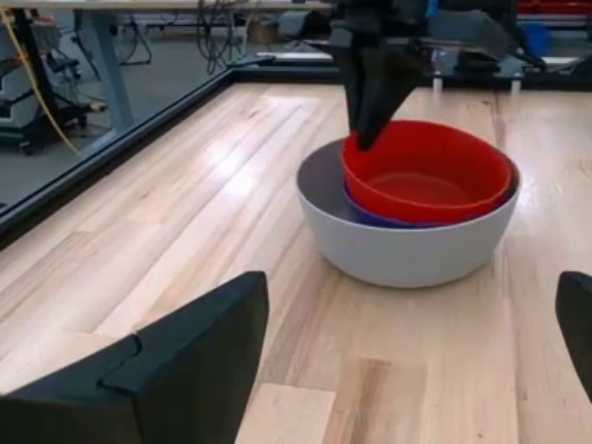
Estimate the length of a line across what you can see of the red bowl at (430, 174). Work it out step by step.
True span ≈ 12.5 cm
Edges: (345, 168), (517, 179)
Apparent span = √((517 - 345)² + (179 - 168)²) = 172 px
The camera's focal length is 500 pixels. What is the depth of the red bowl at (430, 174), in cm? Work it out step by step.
Depth = focal length · true span / apparent span = 500 · 12.5 / 172 = 36.3 cm
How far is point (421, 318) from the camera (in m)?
0.316
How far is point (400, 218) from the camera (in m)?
0.313
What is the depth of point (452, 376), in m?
0.275
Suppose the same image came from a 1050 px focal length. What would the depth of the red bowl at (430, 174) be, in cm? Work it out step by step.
Depth = focal length · true span / apparent span = 1050 · 12.5 / 172 = 76.3 cm
